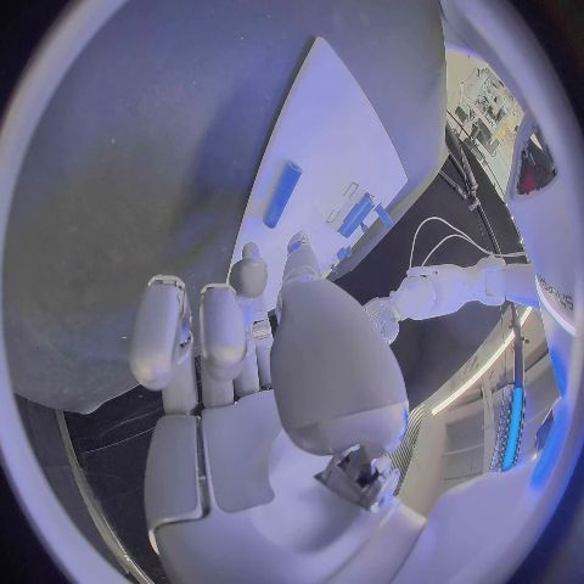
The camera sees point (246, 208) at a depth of 13 cm.
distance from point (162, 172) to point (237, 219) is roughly 8 cm
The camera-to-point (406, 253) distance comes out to 68 cm.
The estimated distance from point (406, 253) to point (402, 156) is 63 cm.
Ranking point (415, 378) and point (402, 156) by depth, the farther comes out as point (415, 378).
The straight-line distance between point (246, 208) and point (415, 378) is 139 cm.
